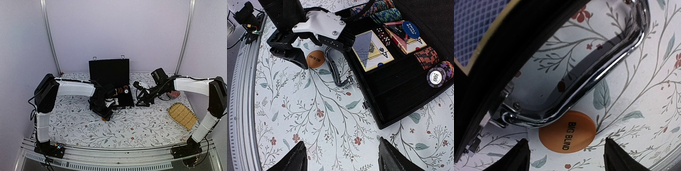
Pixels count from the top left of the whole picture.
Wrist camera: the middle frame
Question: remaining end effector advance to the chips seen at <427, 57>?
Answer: 130 millimetres

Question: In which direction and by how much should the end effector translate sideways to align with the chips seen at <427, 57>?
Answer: right by 166 millimetres

